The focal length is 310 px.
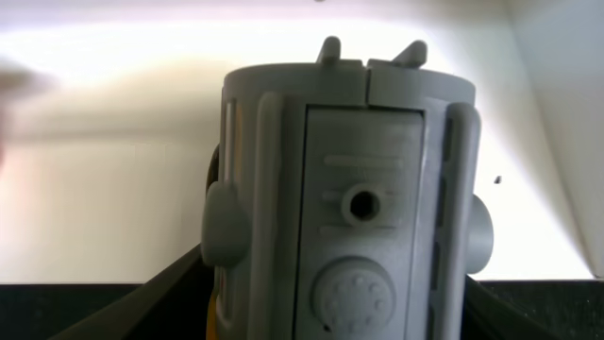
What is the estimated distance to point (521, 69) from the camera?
152mm

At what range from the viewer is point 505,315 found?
6.1 centimetres

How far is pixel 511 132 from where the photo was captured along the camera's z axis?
14.1cm

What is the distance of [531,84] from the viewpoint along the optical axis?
0.15 meters

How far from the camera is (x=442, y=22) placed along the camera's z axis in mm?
163

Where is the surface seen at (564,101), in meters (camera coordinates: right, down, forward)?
(0.125, -0.032, 0.141)

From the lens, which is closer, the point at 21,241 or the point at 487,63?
the point at 21,241

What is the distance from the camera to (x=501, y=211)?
0.13 meters

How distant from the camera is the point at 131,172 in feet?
0.44

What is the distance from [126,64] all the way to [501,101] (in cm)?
18.6

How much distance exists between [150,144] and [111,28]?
7.5 cm

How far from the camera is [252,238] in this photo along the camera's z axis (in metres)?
0.06

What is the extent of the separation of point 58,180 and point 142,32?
8.6 centimetres

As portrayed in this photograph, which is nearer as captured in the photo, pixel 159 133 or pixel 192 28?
pixel 159 133

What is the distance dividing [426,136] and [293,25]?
132mm

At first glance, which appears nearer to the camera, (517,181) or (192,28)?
(517,181)

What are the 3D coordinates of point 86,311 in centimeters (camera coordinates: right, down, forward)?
(-8.2, 5.5, 12.0)

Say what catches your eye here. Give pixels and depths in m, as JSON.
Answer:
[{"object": "grey robot toy", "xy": [344, 204], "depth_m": 0.053}]
